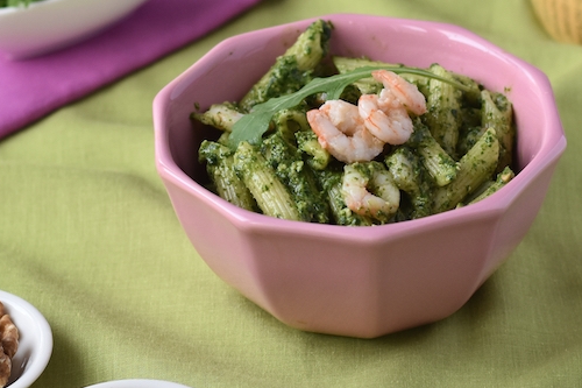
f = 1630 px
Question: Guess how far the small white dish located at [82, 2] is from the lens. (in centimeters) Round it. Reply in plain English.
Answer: About 80 cm.

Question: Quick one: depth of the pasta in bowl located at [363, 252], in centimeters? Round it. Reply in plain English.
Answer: Approximately 57 cm.

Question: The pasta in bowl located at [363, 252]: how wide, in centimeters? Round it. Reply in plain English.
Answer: Looks like 14 cm.

